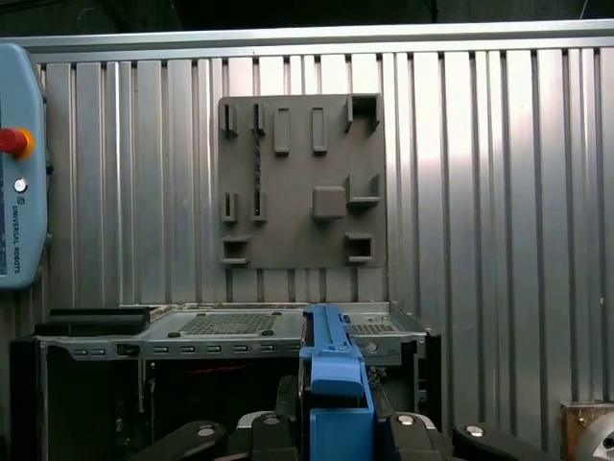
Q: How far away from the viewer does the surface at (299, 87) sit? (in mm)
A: 484
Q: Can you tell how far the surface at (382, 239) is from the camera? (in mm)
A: 477
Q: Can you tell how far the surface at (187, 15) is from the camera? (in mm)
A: 1313
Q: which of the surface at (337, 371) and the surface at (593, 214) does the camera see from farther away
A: surface at (593, 214)
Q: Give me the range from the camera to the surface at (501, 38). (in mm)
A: 487
